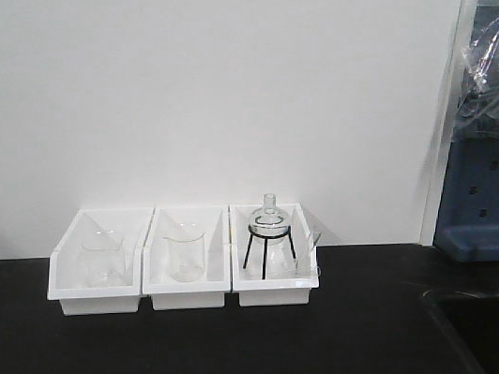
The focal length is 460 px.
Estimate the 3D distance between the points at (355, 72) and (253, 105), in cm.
21.1
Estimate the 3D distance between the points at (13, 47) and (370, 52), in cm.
67.1
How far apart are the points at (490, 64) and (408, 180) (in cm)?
27.5
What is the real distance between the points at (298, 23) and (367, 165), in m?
0.321
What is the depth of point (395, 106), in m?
0.946
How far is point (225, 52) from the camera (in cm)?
87.5
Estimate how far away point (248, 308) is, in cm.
84.8
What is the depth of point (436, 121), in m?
0.968
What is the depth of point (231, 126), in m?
0.935
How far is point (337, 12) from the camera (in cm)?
86.5
